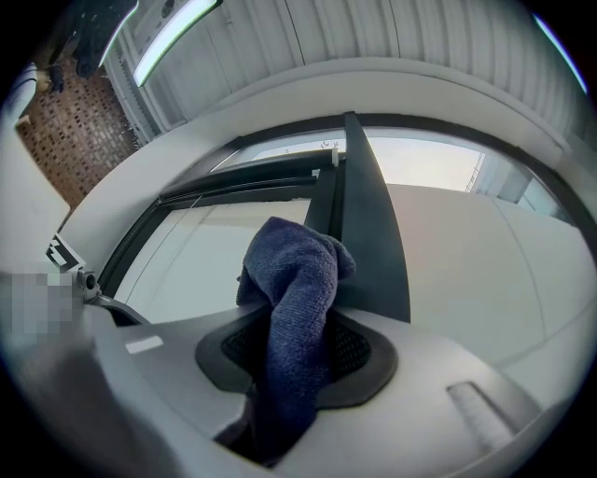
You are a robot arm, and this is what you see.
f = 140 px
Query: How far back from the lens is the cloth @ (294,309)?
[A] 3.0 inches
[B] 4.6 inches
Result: A
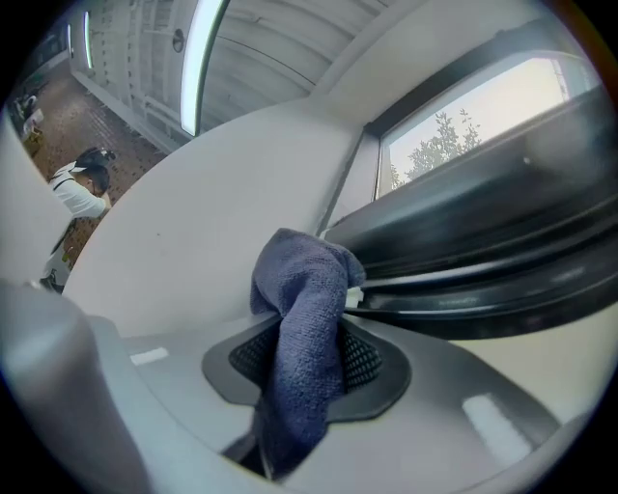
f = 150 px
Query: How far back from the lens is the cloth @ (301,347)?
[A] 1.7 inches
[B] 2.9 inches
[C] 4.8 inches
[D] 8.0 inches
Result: B
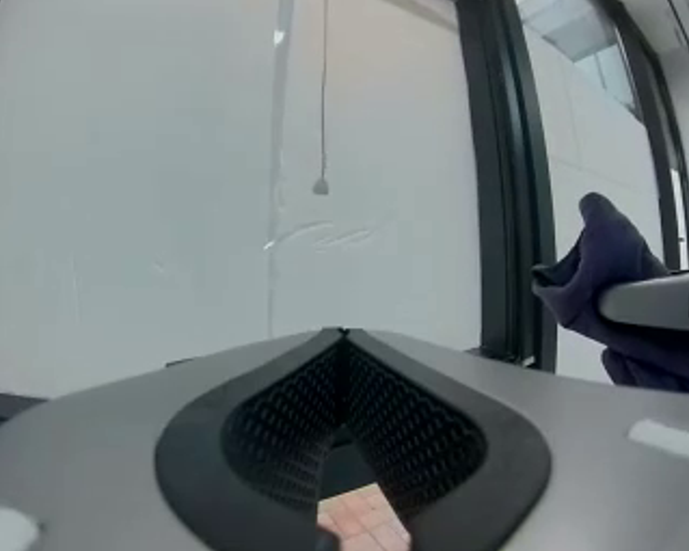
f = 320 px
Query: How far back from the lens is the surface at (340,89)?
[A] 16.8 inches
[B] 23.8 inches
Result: A
